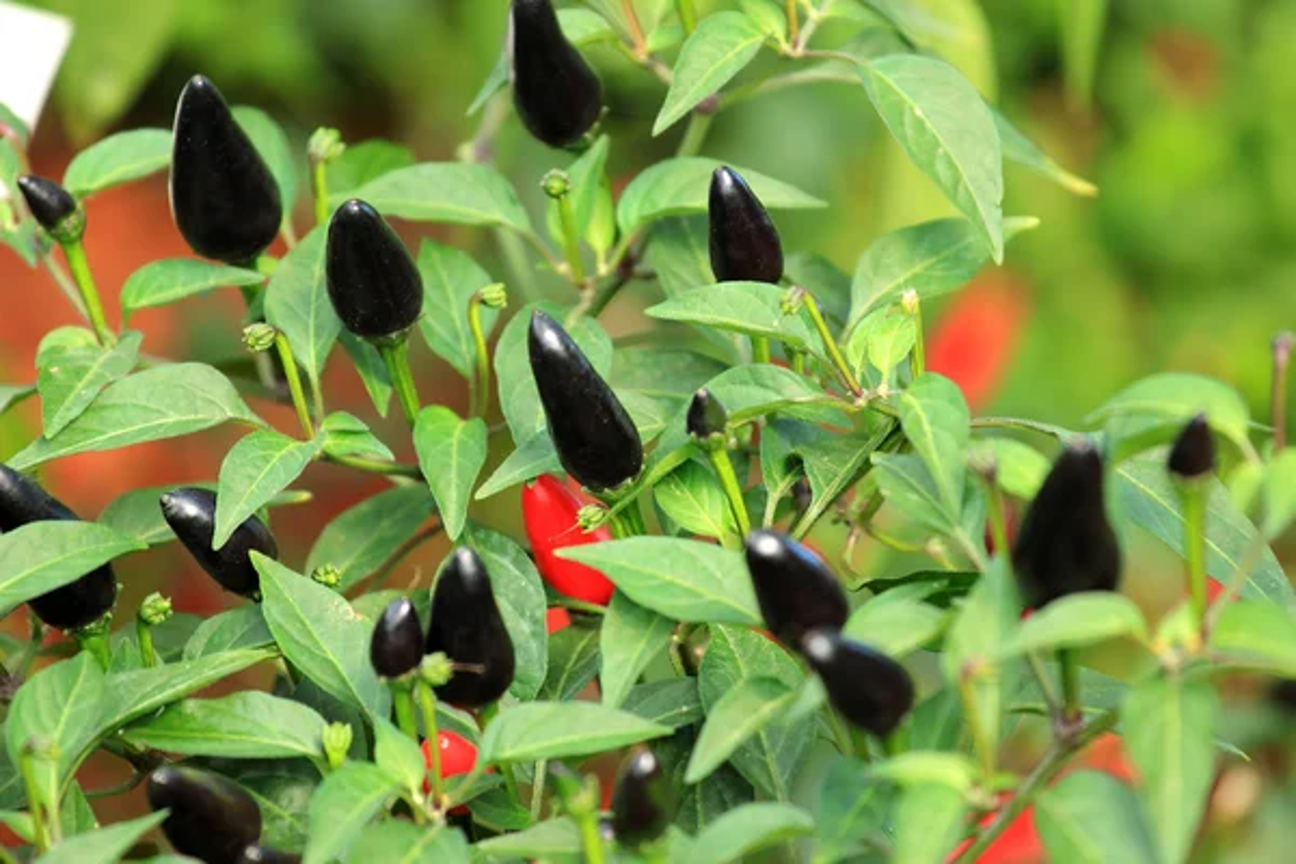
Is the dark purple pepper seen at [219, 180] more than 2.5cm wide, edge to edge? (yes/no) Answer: no
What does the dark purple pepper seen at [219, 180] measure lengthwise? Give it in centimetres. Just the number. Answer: 2.8
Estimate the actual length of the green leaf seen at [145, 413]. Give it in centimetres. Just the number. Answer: 3.2
